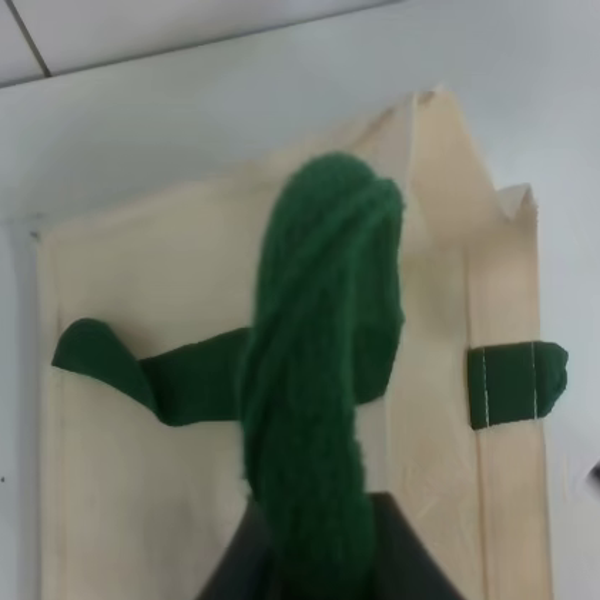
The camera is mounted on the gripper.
(1) Width across the green strap at <515, 381>, please. Give it in inches. Digits only.
Solution: 2.0
